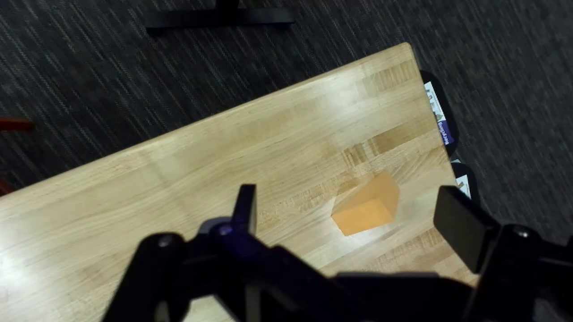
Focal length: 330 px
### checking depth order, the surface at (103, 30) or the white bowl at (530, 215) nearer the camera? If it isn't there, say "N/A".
N/A

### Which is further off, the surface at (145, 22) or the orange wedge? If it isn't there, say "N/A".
The surface at (145, 22)

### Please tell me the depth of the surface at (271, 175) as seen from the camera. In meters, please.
0.43 metres

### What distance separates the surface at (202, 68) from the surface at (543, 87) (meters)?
1.80 metres

